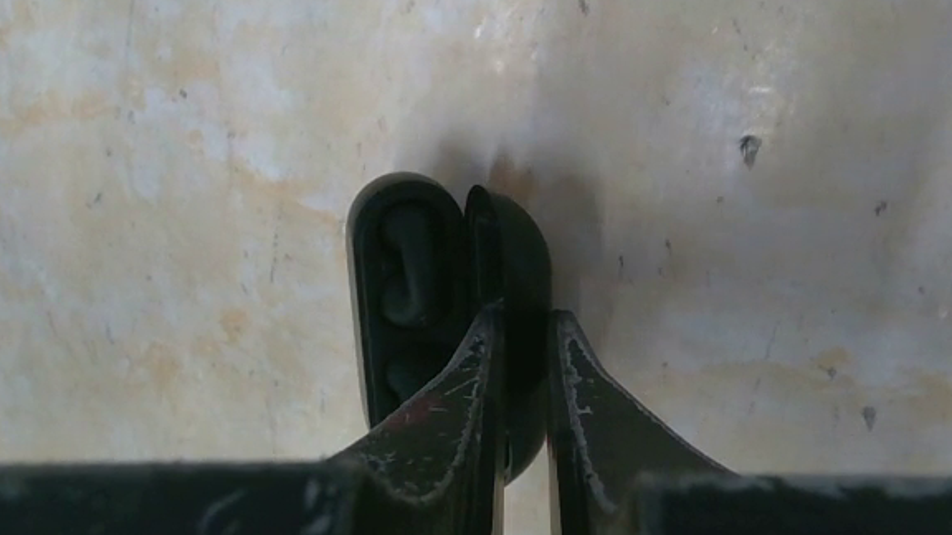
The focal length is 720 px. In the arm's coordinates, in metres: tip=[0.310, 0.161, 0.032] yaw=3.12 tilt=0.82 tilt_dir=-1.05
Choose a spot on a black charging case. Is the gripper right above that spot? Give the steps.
Black charging case: at (410, 298)
Where the gripper would land: (569, 304)
Offset right in the image ≈ -0.020 m
Offset up in the image ≈ 0.007 m
Image right, in the arm's axes = (cos(yaw), sin(yaw)) = (cos(3.12), sin(3.12)) = (-1.000, 0.022)
Image up, in the arm's axes = (-sin(yaw), cos(yaw)) = (-0.022, -1.000)
Move = offset right × image right + offset up × image up = -0.020 × (-1.000, 0.022) + 0.007 × (-0.022, -1.000) = (0.020, -0.007) m
Goal = tip + move = (0.310, 0.161) + (0.020, -0.007) = (0.330, 0.154) m
Length of the move = √(0.020² + (-0.007)²) = 0.021 m
Lined up (within 0.02 m)? 0.021 ≥ 0.02, so no
